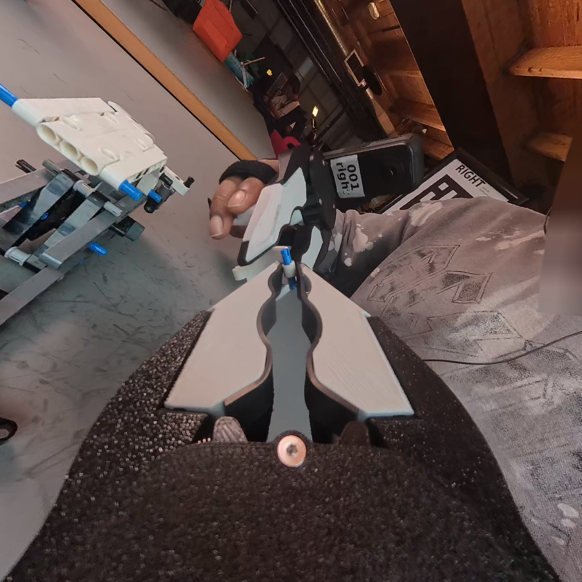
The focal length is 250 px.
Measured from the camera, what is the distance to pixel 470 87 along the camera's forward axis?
128.44 inches

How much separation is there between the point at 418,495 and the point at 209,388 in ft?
0.171

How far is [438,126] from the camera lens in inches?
177.50

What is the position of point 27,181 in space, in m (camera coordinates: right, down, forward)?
(-0.134, -0.056, 0.125)

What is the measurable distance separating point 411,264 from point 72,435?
0.355m

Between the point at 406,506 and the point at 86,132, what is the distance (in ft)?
0.560

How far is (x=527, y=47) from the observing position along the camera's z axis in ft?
9.940

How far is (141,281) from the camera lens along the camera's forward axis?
19.2 cm

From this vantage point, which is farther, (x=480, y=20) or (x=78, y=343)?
(x=480, y=20)

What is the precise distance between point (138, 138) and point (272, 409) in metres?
0.210

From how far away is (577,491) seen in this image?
0.161m

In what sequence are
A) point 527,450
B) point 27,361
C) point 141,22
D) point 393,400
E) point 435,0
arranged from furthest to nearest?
1. point 435,0
2. point 141,22
3. point 527,450
4. point 27,361
5. point 393,400

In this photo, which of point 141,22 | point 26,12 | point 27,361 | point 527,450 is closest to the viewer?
point 27,361

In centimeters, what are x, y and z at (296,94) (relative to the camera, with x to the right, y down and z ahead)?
(7.7, -295.4, 373.5)

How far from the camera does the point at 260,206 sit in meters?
0.163

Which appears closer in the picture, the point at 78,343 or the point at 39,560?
the point at 39,560

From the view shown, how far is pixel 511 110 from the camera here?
336.7cm

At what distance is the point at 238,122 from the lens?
2.411ft

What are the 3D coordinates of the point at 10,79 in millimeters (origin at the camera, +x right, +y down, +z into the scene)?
(-246, -186, 216)

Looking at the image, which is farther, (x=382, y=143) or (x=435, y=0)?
(x=435, y=0)

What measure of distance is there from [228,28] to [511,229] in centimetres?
280.7

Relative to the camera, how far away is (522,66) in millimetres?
2958

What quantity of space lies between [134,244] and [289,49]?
6.285 meters
